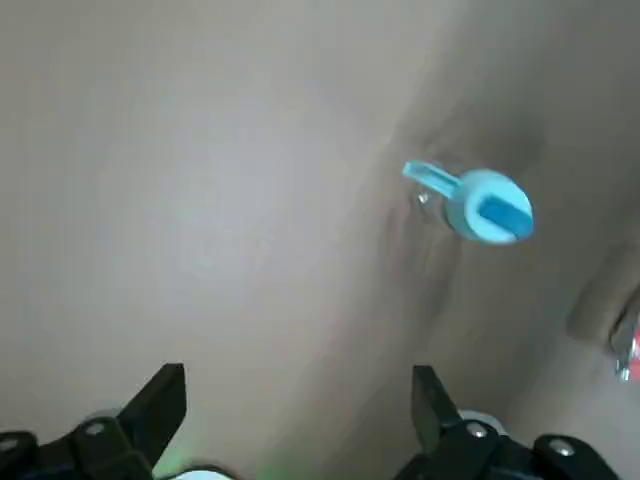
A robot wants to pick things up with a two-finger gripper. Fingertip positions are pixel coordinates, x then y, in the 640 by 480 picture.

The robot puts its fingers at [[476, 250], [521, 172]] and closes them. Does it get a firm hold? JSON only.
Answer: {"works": true}

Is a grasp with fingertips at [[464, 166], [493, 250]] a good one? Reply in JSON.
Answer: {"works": true}

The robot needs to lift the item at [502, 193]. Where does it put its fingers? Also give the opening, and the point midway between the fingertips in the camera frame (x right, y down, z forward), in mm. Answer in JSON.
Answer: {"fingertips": [[450, 225], [528, 192]], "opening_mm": 79, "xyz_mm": [161, -35, 371]}

